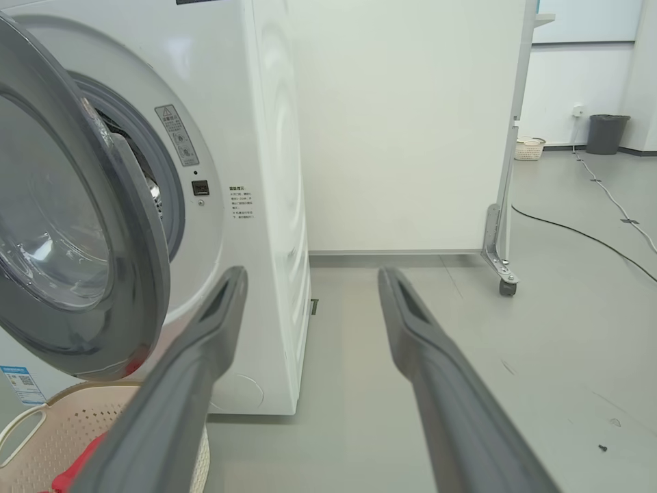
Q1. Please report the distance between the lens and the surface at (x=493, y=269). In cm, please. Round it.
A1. Roughly 108cm.

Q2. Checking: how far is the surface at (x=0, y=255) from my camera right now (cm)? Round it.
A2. Roughly 46cm.

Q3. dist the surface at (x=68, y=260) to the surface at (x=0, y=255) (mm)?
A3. Roughly 95mm.

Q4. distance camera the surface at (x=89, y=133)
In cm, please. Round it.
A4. Roughly 26cm.

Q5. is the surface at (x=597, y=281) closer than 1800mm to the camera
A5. Yes.

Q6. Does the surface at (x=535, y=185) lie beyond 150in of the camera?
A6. No.

